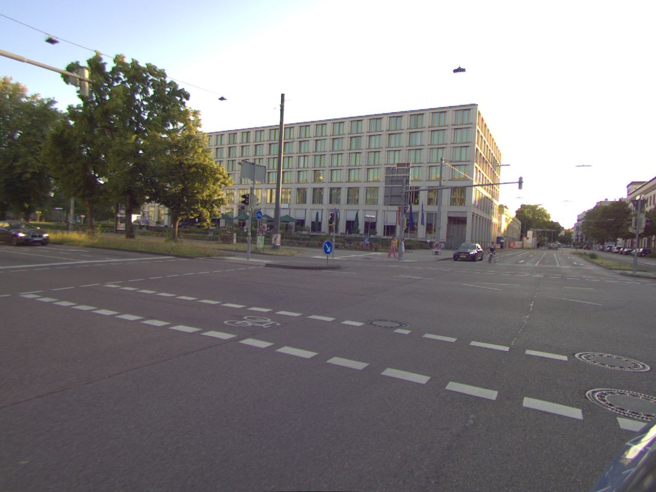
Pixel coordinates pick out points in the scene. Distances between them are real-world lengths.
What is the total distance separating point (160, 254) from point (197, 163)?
1431 cm

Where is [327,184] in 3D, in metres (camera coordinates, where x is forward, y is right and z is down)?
(78.54, -0.06, -11.36)

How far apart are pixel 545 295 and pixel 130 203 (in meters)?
37.0

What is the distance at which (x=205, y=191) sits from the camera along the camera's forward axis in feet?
105

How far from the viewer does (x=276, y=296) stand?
9.57 meters

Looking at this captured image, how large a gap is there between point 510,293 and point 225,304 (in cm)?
790

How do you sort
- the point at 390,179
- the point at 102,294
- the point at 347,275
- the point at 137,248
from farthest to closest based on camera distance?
the point at 390,179 > the point at 137,248 > the point at 347,275 > the point at 102,294

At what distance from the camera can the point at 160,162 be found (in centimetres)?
3072

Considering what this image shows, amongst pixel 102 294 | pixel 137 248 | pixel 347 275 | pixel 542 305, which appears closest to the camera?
pixel 102 294

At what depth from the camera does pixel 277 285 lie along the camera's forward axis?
11341 millimetres

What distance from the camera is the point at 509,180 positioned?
28.1 m

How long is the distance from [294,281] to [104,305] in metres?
5.60

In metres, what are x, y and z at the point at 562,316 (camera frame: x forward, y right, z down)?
(8.30, 4.65, 1.35)

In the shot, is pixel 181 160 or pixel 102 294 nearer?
pixel 102 294

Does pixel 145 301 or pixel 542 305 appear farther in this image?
pixel 542 305

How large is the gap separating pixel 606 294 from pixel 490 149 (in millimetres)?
73138

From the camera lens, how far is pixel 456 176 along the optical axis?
67792 millimetres

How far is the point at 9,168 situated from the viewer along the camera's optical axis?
150 feet

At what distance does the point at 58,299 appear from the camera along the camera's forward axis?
8.26m

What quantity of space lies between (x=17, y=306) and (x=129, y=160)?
2916cm

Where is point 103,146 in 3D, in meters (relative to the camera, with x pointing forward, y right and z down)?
(36.17, -20.38, -8.66)

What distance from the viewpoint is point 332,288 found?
11.2m

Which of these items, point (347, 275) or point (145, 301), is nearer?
point (145, 301)
